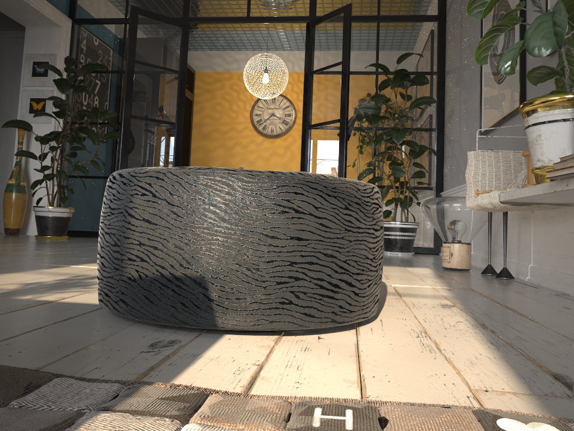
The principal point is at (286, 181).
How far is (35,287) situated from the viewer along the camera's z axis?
5.03ft

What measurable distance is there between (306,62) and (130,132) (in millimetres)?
1899

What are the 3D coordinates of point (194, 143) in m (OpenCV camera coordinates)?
(-1.48, -0.60, 7.94)

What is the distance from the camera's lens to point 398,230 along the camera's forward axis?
4.30 metres

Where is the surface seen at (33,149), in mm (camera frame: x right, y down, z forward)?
(-2673, -337, 5226)

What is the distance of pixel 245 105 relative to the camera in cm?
790

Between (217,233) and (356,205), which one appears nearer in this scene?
(217,233)

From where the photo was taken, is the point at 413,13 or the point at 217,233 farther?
the point at 413,13

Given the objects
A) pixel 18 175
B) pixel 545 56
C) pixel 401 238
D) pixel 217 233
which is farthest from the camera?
pixel 18 175

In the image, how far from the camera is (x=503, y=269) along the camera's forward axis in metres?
2.53

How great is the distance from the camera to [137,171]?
1.07 m

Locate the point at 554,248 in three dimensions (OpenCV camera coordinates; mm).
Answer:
(1173, 292, 2174)

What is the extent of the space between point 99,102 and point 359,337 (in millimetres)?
4965

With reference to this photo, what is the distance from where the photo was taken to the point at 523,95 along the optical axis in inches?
102

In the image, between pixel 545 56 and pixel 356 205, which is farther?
pixel 545 56

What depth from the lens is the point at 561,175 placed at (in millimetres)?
1338

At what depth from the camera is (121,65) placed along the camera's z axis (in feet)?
17.5

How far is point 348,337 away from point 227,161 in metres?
6.92

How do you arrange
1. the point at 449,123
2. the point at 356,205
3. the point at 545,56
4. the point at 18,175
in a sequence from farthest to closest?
1. the point at 18,175
2. the point at 449,123
3. the point at 545,56
4. the point at 356,205

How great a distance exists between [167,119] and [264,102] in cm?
292

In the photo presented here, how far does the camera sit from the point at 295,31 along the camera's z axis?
278 inches

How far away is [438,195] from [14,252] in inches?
143

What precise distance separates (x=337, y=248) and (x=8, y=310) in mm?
777
